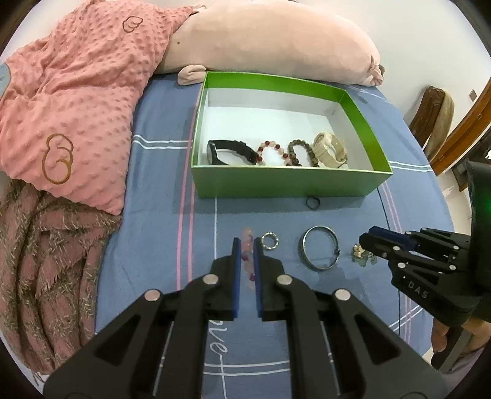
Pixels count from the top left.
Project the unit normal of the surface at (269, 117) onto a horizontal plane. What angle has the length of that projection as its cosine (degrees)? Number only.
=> 90
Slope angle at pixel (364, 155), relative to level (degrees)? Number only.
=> 82
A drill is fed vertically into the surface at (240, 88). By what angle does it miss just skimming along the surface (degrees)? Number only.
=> 4
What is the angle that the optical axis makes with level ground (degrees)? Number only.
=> 64
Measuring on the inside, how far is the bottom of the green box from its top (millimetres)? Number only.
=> 70
